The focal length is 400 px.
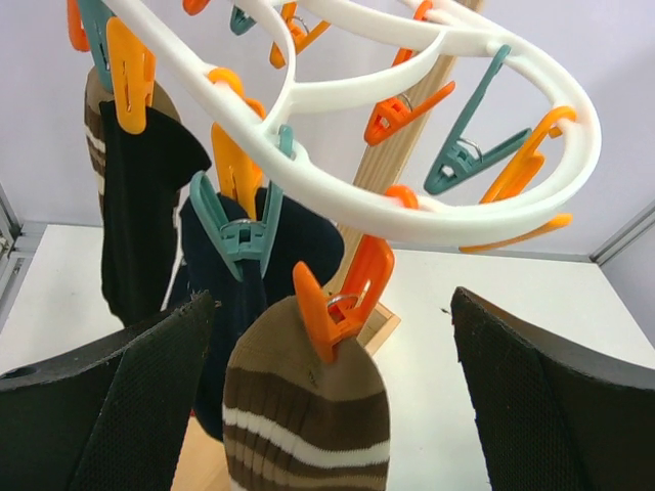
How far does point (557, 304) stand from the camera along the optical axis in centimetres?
79.8

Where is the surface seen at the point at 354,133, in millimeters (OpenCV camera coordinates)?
(31, -169, 596)

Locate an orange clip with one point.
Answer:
(343,296)

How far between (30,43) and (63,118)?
9.2cm

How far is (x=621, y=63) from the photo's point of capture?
56.6cm

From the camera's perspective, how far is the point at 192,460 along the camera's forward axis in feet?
1.505

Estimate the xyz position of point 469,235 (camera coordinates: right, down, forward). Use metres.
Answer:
(0.037, -0.003, 0.109)

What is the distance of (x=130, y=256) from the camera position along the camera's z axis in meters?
0.293

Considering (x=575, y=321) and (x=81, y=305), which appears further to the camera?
(x=575, y=321)

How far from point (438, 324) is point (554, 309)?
0.275 metres

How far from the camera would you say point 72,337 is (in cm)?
51.6

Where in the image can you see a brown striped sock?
(307, 409)

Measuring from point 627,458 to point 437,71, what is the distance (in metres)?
0.359

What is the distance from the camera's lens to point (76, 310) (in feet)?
1.768

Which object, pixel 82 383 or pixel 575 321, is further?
pixel 575 321

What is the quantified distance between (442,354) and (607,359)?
0.600m

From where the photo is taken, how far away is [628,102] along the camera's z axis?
0.621 metres

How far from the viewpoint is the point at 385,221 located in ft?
0.347

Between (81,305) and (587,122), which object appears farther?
(81,305)
